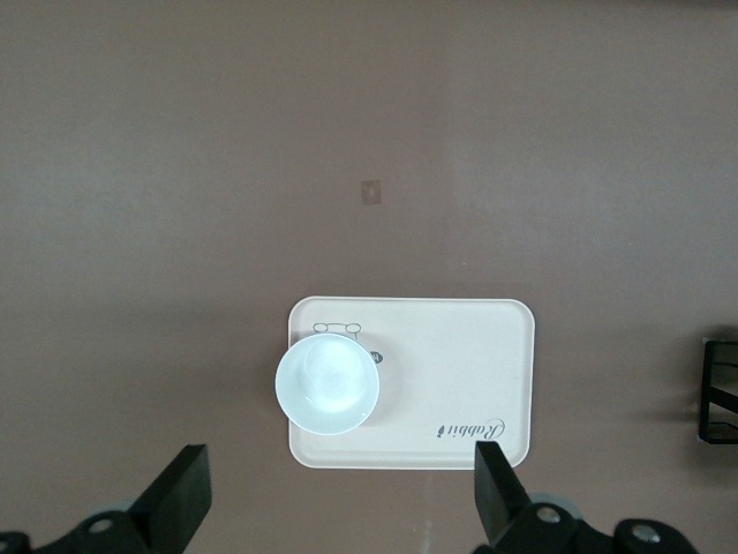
What's the depth of the tray near column 462, row 369 in this frame (mm)? 564 mm
From this vantage point, how far off is the spot at pixel column 46, row 22 (mm)? 533 mm
What's the depth to the spot at pixel column 298, row 271 (mm)? 557 mm
What is the Euclidean distance between the tray near column 462, row 369 and the spot at pixel column 298, row 271 (mm)? 241 mm
